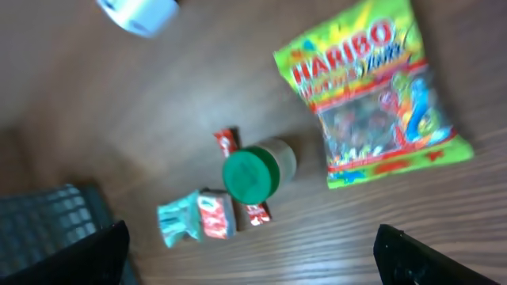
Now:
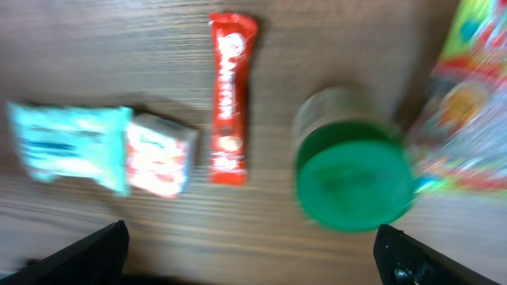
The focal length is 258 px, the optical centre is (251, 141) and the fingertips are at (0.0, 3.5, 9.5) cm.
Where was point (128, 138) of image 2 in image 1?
[198, 205]
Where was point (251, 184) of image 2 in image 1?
[273, 221]
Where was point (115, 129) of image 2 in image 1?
[193, 202]
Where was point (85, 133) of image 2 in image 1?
[182, 209]
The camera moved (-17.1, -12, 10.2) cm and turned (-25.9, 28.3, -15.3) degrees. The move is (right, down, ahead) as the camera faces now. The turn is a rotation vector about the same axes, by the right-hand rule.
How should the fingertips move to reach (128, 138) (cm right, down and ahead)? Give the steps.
Match in image 1: (198, 205)
Lens distortion: small
Corrected for the turn = (198, 205) rotated by (25.9, -28.3, 15.3) degrees = (30, 44)
Disparity in x = 30 - 128 = -98 px
Pixels from centre = 30 - 251 = -221 px
Depth = (focal length · move right - pixels from centre · move ahead) / disparity = (258 · (-17.1) - (-221) · 10.2) / (-98) = (-4411.8 - (-2254.2)) / (-98) = -2157.6 / (-98) = 22.0 cm
Right of the camera = (x - centre x) · depth / focal length = (128 - 251) · 22.0 / 258 = -10.5 cm
Down from the camera = (y - centre y) · depth / focal length = (138 - 141) · 22.0 / 258 = -0.3 cm
Offset = (right, down, depth) - fingertips = (-10.5, -0.3, 22.0) - (0.0, 3.5, 9.5) = (-10.5, -3.8, 12.5) cm
Would closing now pinch that exact spot? no
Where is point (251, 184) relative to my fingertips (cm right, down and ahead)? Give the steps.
Match in image 1: (273, 221)
Lens distortion: small
Corrected for the turn = (273, 221) rotated by (25.9, -28.3, 15.3) degrees = (132, 87)
Disparity in x = 132 - 251 = -119 px
Pixels from centre = 132 - 251 = -119 px
Depth = (focal length · move right - pixels from centre · move ahead) / disparity = (258 · (-17.1) - (-119) · 10.2) / (-119) = (-4411.8 - (-1213.8)) / (-119) = -3198 / (-119) = 26.9 cm
Right of the camera = (x - centre x) · depth / focal length = (251 - 251) · 26.9 / 258 = 0.0 cm
Down from the camera = (y - centre y) · depth / focal length = (184 - 141) · 26.9 / 258 = 4.5 cm
Offset = (right, down, depth) - fingertips = (0.0, 4.5, 26.9) - (0.0, 3.5, 9.5) = (0.0, 1.0, 17.4) cm
Would closing now pinch that exact spot? no
